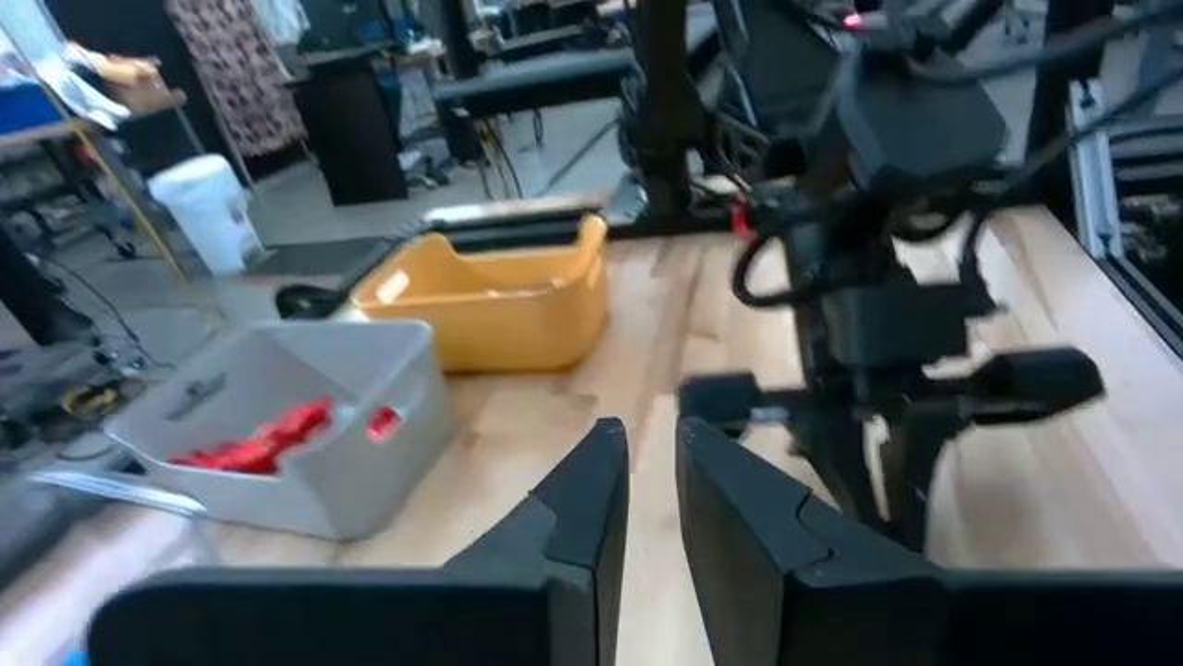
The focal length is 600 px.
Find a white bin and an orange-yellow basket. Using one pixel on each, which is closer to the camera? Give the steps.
White bin: pixel (195, 187), depth: about 348.0 cm
Orange-yellow basket: pixel (511, 306), depth: about 44.4 cm
Depths: 44.4 < 348.0
Closer: orange-yellow basket
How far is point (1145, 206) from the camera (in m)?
0.511
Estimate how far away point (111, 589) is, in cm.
38.2
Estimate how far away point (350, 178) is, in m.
4.338
